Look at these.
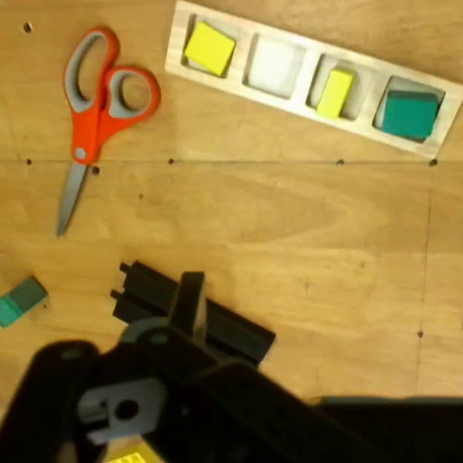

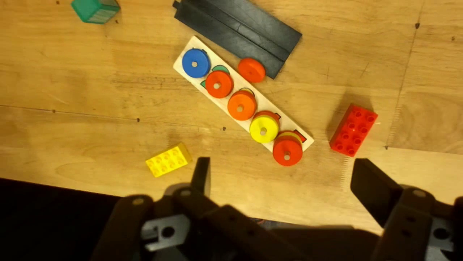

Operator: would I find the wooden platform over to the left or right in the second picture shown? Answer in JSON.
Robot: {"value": "left"}
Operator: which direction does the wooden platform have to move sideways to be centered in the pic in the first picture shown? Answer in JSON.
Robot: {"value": "left"}
